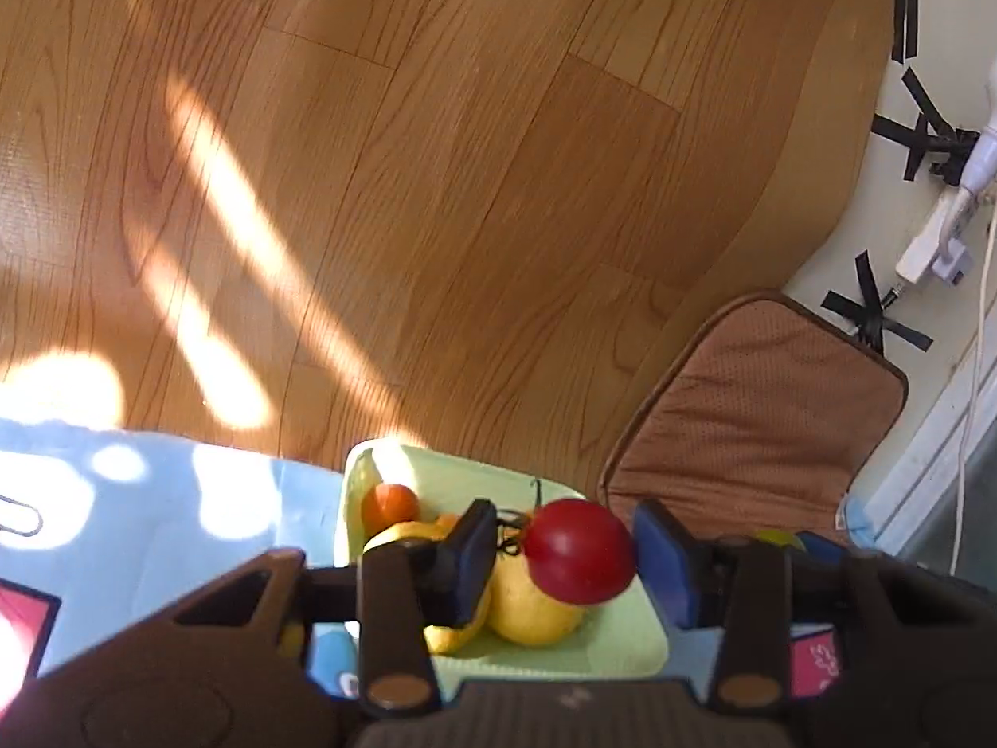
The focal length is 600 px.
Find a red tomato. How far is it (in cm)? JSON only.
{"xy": [580, 553], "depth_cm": 13.9}
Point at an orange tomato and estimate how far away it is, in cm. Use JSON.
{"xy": [390, 503], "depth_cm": 33.4}
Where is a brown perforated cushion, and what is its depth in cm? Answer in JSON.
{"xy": [761, 424], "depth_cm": 56.2}
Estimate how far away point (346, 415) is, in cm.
42.3
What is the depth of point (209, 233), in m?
0.321
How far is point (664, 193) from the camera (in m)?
0.397
